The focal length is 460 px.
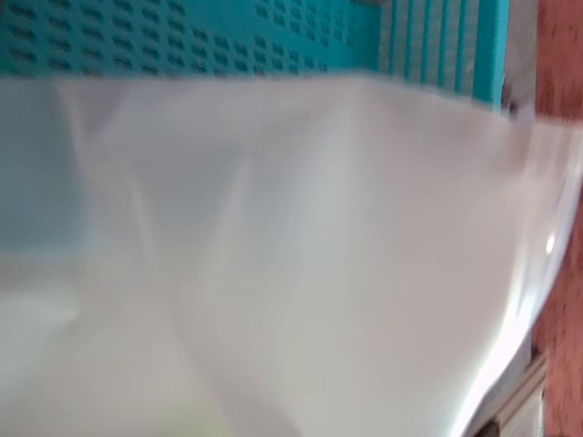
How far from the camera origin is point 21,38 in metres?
0.231

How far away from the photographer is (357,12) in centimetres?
39.0

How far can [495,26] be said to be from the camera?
1.120 feet

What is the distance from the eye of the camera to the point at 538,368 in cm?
74.0

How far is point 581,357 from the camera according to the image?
723 millimetres

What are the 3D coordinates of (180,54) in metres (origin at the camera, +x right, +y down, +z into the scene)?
(-0.063, -0.087, 0.285)

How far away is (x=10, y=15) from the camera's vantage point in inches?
8.98

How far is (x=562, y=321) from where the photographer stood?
0.737 meters

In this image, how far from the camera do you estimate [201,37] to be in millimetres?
295

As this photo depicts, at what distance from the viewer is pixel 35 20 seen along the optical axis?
0.234m
